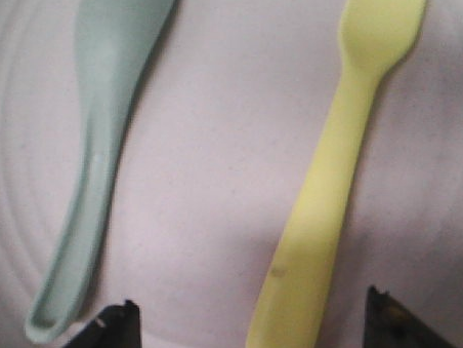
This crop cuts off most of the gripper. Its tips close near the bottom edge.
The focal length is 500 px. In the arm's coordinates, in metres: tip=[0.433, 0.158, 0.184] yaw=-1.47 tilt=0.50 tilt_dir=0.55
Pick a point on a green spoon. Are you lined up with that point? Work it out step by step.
Green spoon: pixel (127, 2)
Where the gripper would land: (285, 312)
Offset right in the picture: about -0.049 m
Offset up in the picture: about 0.104 m
Picture right, in the arm's axes = (cos(yaw), sin(yaw)) = (cos(-1.47), sin(-1.47)) = (0.101, -0.995)
Picture up, in the arm's axes = (-sin(yaw), cos(yaw)) = (0.995, 0.101)
Move = offset right * picture right + offset up * picture up = -0.049 * (0.101, -0.995) + 0.104 * (0.995, 0.101) = (0.099, 0.059) m
New position = tip + move = (0.433, 0.158) + (0.099, 0.059) = (0.532, 0.217) m
Distance to move = sqrt(0.099^2 + 0.059^2) = 0.115 m
Lined up (within 0.02 m)? 0.115 >= 0.02, so no
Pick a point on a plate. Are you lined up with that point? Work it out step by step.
Plate: pixel (460, 206)
Where the gripper would land: (285, 312)
Offset right in the picture: about 0.056 m
Offset up in the picture: about 0.033 m
Picture right, in the arm's axes = (cos(yaw), sin(yaw)) = (cos(-1.47), sin(-1.47)) = (0.101, -0.995)
Picture up, in the arm's axes = (-sin(yaw), cos(yaw)) = (0.995, 0.101)
Move = offset right * picture right + offset up * picture up = 0.056 * (0.101, -0.995) + 0.033 * (0.995, 0.101) = (0.038, -0.052) m
New position = tip + move = (0.433, 0.158) + (0.038, -0.052) = (0.471, 0.106) m
Distance to move = sqrt(0.038^2 + (-0.052)^2) = 0.064 m
Lined up (within 0.02 m)? 0.064 >= 0.02, so no
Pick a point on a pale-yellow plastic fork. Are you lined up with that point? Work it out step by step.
Pale-yellow plastic fork: pixel (384, 7)
Where the gripper would land: (285, 312)
Offset right in the picture: about 0.035 m
Offset up in the picture: about 0.098 m
Picture right, in the arm's axes = (cos(yaw), sin(yaw)) = (cos(-1.47), sin(-1.47)) = (0.101, -0.995)
Picture up, in the arm's axes = (-sin(yaw), cos(yaw)) = (0.995, 0.101)
Move = offset right * picture right + offset up * picture up = 0.035 * (0.101, -0.995) + 0.098 * (0.995, 0.101) = (0.101, -0.025) m
New position = tip + move = (0.433, 0.158) + (0.101, -0.025) = (0.534, 0.133) m
Distance to move = sqrt(0.101^2 + (-0.025)^2) = 0.104 m
Lined up (within 0.02 m)? 0.104 >= 0.02, so no
